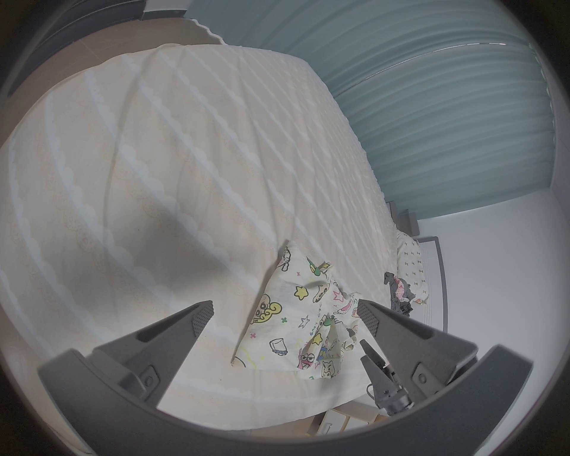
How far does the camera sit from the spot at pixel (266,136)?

11 in from the camera.

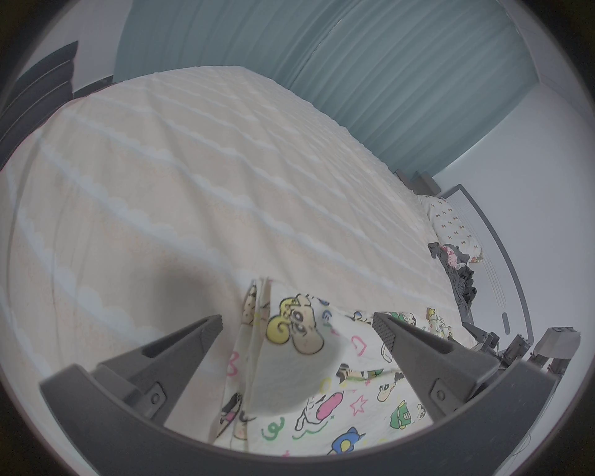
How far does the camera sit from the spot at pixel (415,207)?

36 in from the camera.

